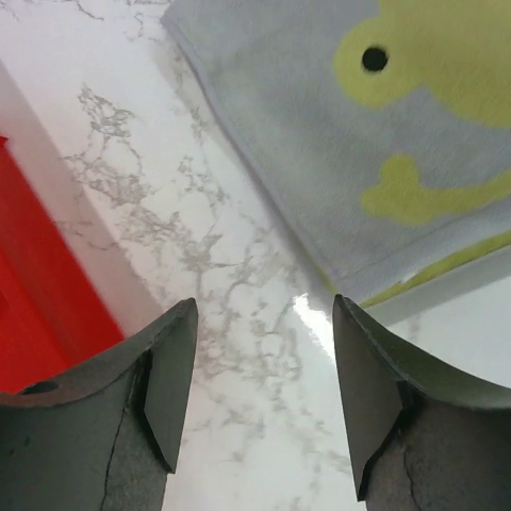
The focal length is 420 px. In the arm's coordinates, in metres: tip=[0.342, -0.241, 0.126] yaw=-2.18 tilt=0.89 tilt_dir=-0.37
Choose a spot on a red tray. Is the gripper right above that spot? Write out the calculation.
Red tray: at (43, 319)
Where the gripper would land: (319, 282)
Error right in the image ≈ -0.136 m
Error up in the image ≈ -0.016 m
Image right, in the arm's axes = (cos(yaw), sin(yaw)) = (cos(-2.18), sin(-2.18)) = (-0.572, -0.820)
Image up, in the arm's axes = (-sin(yaw), cos(yaw)) = (0.820, -0.572)
Move = error right · image right + error up · image up = -0.136 · (-0.572, -0.820) + (-0.016) · (0.820, -0.572) = (0.065, 0.121) m
New position = tip + move = (0.342, -0.241) + (0.065, 0.121) = (0.407, -0.120) m
Distance to move = √(0.065² + 0.121²) = 0.137 m
Lined up (within 0.02 m)? 0.137 ≥ 0.02, so no
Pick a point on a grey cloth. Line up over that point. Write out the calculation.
Grey cloth: at (317, 148)
Where the gripper would land: (319, 282)
Error right in the image ≈ 0.000 m
Error up in the image ≈ 0.082 m
Image right, in the arm's axes = (cos(yaw), sin(yaw)) = (cos(-2.18), sin(-2.18)) = (-0.572, -0.820)
Image up, in the arm's axes = (-sin(yaw), cos(yaw)) = (0.820, -0.572)
Move = error right · image right + error up · image up = 0.000 · (-0.572, -0.820) + 0.082 · (0.820, -0.572) = (0.067, -0.047) m
New position = tip + move = (0.342, -0.241) + (0.067, -0.047) = (0.409, -0.288) m
Distance to move = √(0.067² + (-0.047)²) = 0.082 m
Lined up to begin with (within 0.02 m)? 0.082 ≥ 0.02, so no
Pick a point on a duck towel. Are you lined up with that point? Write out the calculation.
Duck towel: at (418, 135)
Where the gripper would land: (319, 282)
Error right in the image ≈ 0.059 m
Error up in the image ≈ 0.084 m
Image right, in the arm's axes = (cos(yaw), sin(yaw)) = (cos(-2.18), sin(-2.18)) = (-0.572, -0.820)
Image up, in the arm's axes = (-sin(yaw), cos(yaw)) = (0.820, -0.572)
Move = error right · image right + error up · image up = 0.059 · (-0.572, -0.820) + 0.084 · (0.820, -0.572) = (0.035, -0.096) m
New position = tip + move = (0.342, -0.241) + (0.035, -0.096) = (0.377, -0.337) m
Distance to move = √(0.035² + (-0.096)²) = 0.102 m
Lined up (within 0.02 m)? 0.102 ≥ 0.02, so no
